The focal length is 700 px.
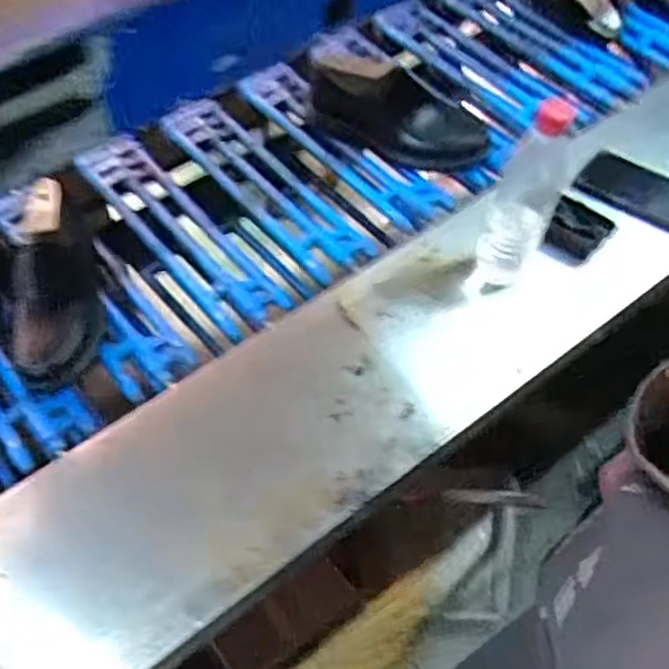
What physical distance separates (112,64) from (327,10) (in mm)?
175

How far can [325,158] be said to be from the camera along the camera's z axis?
3.586 ft

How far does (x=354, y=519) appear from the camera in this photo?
67.7 cm

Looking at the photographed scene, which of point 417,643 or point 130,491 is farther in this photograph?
point 417,643

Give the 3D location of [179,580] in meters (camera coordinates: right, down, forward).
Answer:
(-0.142, 0.227, 0.621)

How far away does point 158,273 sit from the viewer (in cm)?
113.9

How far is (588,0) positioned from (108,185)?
33.00 inches

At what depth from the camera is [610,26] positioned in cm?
121.7

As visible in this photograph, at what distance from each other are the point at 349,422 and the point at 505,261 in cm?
26.3

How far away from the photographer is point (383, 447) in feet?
2.338

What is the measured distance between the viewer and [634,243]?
902 millimetres

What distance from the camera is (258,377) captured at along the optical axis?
74.8 centimetres

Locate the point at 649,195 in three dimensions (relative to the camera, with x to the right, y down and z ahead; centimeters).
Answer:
(39.8, -17.3, 94.6)

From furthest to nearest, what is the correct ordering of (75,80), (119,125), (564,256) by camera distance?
(564,256)
(119,125)
(75,80)

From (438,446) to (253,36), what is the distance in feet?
1.371

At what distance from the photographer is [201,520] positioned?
2.150 ft

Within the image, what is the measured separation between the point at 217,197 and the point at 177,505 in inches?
29.31

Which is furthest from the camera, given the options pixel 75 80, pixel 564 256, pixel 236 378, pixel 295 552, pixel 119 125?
pixel 564 256

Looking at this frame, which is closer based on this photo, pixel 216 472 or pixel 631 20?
pixel 216 472

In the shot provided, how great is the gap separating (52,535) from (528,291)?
59.9cm

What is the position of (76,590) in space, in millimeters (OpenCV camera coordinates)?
(-234, 232, 604)

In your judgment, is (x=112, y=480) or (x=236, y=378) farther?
(x=236, y=378)

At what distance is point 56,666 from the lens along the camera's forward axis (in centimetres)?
56.2
